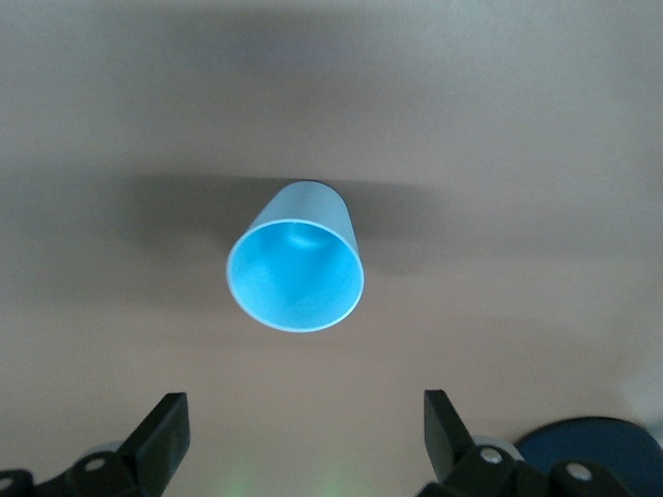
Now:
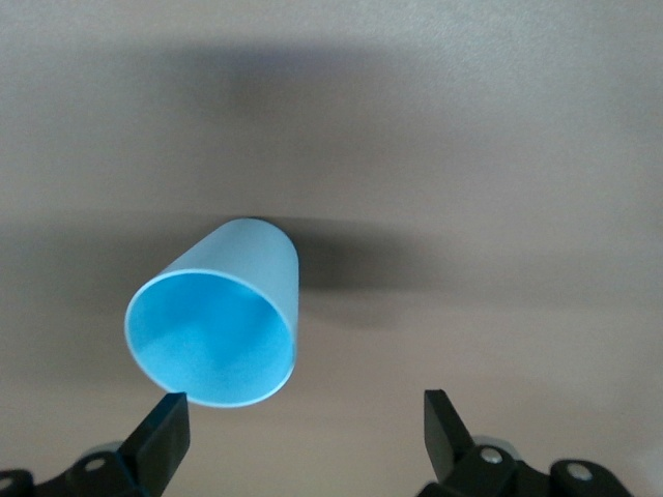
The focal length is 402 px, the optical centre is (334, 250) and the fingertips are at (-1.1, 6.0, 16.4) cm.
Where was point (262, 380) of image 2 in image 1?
[328, 311]
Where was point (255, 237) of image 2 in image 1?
[320, 195]
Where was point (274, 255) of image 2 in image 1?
[337, 210]
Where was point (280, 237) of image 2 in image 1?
[334, 194]
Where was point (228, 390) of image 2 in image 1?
[300, 318]
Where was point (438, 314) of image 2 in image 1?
[457, 260]
